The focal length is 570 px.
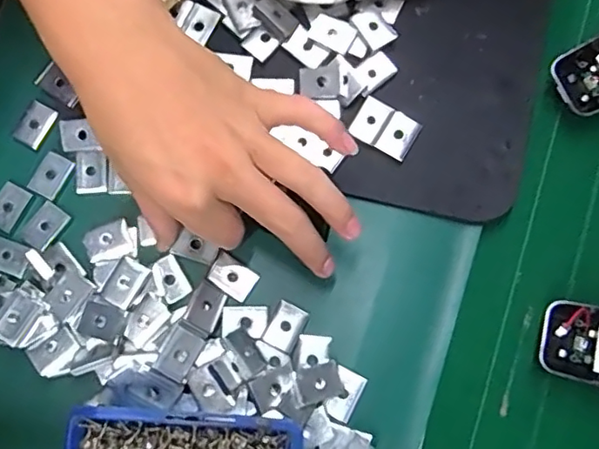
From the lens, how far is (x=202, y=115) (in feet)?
0.891

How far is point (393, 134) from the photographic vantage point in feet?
1.185

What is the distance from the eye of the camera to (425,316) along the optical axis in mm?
349

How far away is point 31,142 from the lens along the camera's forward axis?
0.369 metres

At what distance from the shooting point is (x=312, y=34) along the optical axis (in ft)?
1.219

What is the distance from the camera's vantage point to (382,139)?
36.1 centimetres

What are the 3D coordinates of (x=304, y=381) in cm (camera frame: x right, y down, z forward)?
(0.3, 8.9, 32.4)

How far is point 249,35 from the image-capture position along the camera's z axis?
37.4 centimetres

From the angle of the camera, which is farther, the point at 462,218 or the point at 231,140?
the point at 462,218

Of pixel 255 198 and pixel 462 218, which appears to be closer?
pixel 255 198

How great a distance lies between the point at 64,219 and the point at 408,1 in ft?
0.862

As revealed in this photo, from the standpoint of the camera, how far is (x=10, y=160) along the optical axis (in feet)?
1.245

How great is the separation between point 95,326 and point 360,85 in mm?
218

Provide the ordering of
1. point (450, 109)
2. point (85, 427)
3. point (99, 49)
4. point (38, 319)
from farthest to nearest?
point (450, 109), point (38, 319), point (85, 427), point (99, 49)

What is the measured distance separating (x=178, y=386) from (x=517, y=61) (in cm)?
29.6

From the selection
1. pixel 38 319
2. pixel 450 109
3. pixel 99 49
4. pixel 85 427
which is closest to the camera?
pixel 99 49

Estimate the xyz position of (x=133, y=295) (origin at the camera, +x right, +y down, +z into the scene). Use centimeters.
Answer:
(-9.9, 4.2, 34.2)

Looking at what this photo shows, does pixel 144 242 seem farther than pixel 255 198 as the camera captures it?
Yes

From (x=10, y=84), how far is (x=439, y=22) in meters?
0.292

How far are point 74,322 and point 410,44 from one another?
0.898ft

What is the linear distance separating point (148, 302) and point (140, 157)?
0.103 m

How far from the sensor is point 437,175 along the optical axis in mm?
364

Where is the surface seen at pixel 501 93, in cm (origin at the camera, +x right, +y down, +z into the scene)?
(13.1, -8.5, 37.2)
